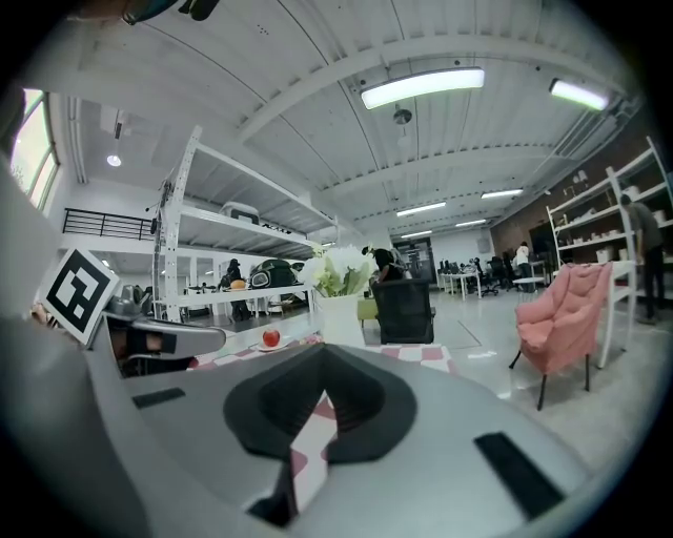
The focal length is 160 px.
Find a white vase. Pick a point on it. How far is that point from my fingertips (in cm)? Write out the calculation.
Where the fingertips would meet: pixel (319, 342), depth ≈ 10.7 cm
White vase: pixel (340, 328), depth ≈ 27.3 cm
Forward = object depth - fingertip depth = 27.3 - 10.7 = 16.6 cm
Right of the fingertips ≈ 2.7 cm
Down from the fingertips ≈ 5.6 cm
Straight-line distance = √(forward² + right² + down²) = √(16.6² + 2.7² + 5.6²) = 17.7 cm
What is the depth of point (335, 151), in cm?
203.9
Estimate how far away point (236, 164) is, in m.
0.858
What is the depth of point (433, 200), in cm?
369.2
